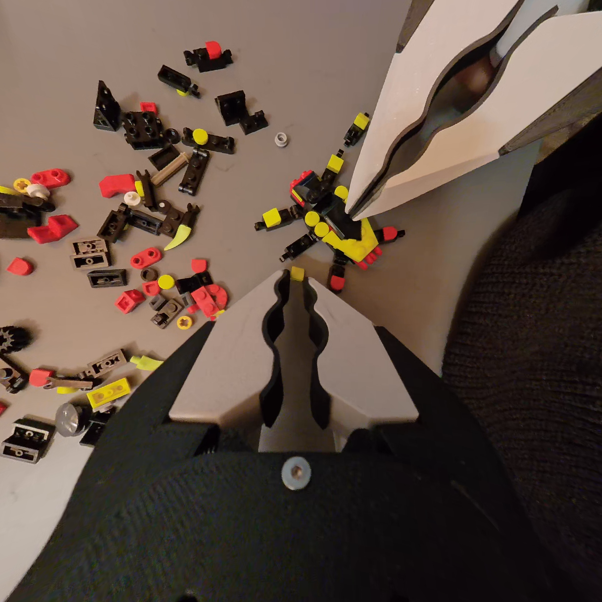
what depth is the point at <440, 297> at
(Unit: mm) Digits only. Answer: 175
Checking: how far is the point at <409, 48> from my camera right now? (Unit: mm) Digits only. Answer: 99
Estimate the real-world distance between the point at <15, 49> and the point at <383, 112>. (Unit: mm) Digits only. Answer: 198
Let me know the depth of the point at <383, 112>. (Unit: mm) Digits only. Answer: 110
